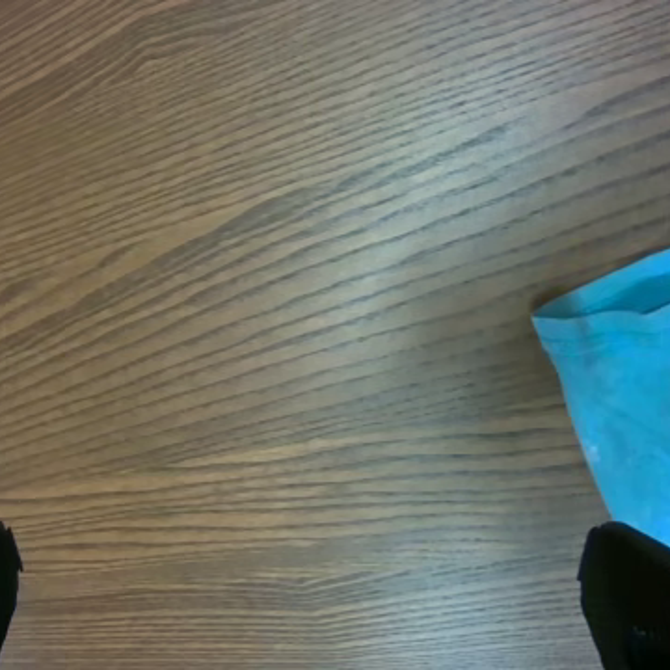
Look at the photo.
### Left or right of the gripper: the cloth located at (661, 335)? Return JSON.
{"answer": "right"}

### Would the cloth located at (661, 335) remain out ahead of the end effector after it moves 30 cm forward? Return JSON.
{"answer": false}

